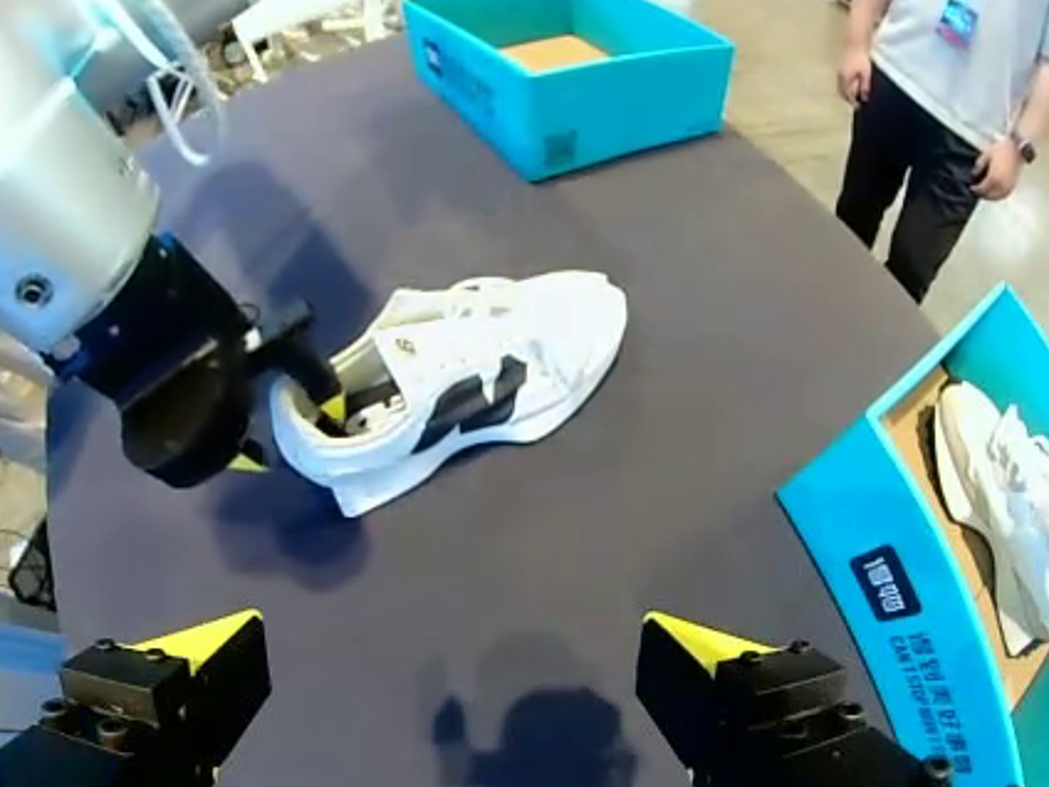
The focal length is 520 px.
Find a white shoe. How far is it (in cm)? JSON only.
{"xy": [471, 379], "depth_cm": 34.5}
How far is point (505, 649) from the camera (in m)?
0.344
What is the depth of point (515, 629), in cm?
34.9
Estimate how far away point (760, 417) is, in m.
0.389
